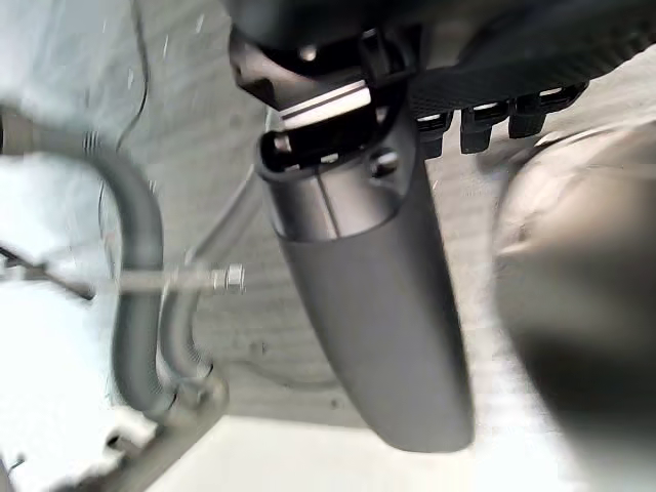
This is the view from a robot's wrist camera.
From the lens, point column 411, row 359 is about 2.4 inches away.
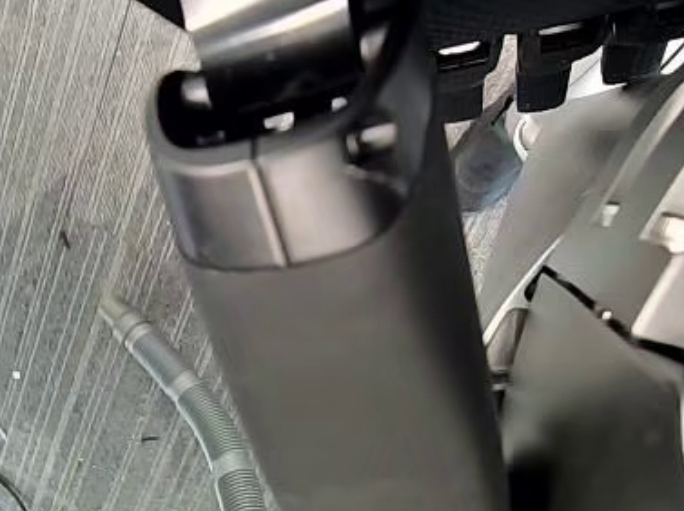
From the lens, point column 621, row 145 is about 3.6 inches away.
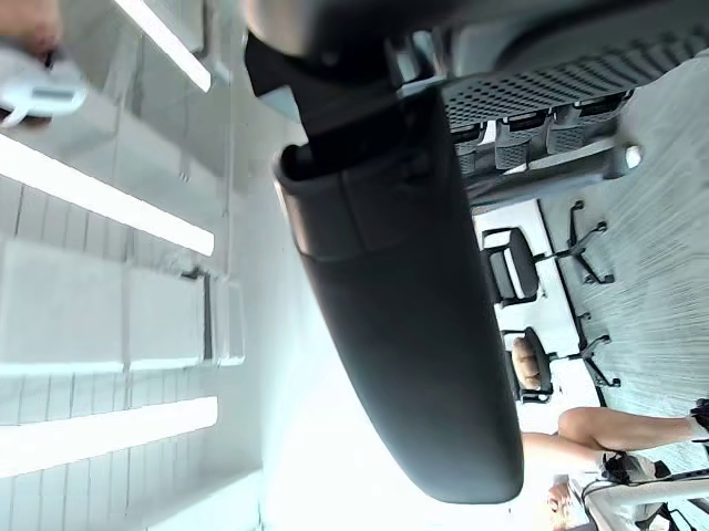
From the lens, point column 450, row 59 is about 2.1 inches away.
